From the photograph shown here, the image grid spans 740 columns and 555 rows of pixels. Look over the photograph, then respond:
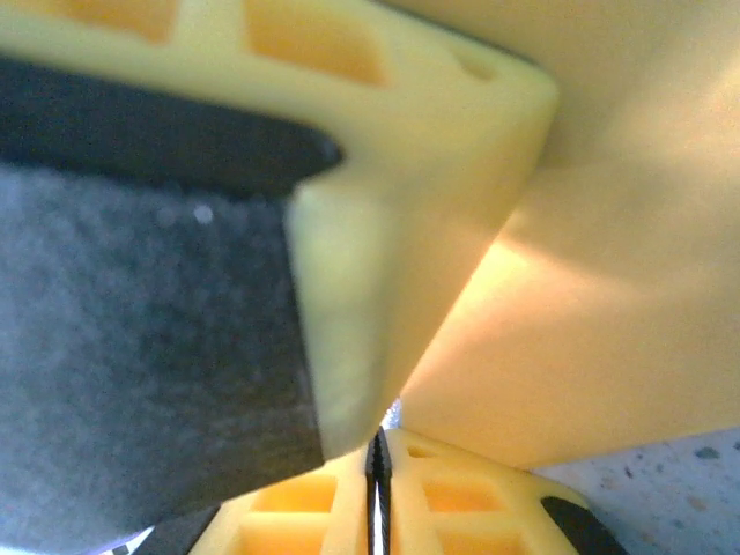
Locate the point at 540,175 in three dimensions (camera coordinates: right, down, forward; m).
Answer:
(0.020, -0.013, 0.054)

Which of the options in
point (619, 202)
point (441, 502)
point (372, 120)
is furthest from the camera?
point (441, 502)

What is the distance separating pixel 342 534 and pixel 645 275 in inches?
1.83

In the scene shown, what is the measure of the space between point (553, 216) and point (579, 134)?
1.0 centimetres

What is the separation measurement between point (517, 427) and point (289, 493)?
0.121 feet

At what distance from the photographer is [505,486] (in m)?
0.07

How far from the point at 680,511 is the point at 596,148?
0.146 feet

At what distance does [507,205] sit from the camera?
47 mm

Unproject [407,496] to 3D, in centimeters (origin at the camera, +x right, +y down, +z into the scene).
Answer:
(0.5, 3.0, 6.3)

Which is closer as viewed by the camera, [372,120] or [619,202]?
[372,120]

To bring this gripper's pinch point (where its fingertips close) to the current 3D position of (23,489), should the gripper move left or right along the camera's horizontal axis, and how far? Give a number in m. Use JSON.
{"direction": "left", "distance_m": 0.027}

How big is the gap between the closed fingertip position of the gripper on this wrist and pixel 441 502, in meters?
0.03

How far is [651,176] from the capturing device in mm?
46

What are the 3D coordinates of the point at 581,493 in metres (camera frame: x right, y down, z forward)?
(0.030, 0.030, 0.063)

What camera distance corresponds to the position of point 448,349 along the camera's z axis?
0.07 metres

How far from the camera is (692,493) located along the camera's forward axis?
0.05m

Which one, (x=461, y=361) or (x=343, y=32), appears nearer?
(x=343, y=32)

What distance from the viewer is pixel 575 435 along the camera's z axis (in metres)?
0.06

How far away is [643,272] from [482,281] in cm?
2.2

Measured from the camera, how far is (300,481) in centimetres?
7.0

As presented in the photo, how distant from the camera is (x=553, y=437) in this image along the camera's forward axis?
65 mm

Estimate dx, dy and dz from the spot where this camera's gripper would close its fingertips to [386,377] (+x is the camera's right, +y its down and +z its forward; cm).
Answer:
(0.0, -2.7, -5.6)

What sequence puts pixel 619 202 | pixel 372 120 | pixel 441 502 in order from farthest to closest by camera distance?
1. pixel 441 502
2. pixel 619 202
3. pixel 372 120

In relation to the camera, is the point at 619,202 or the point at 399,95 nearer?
the point at 399,95

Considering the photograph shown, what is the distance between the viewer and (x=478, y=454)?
76 mm

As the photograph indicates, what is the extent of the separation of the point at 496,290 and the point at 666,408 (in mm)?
25
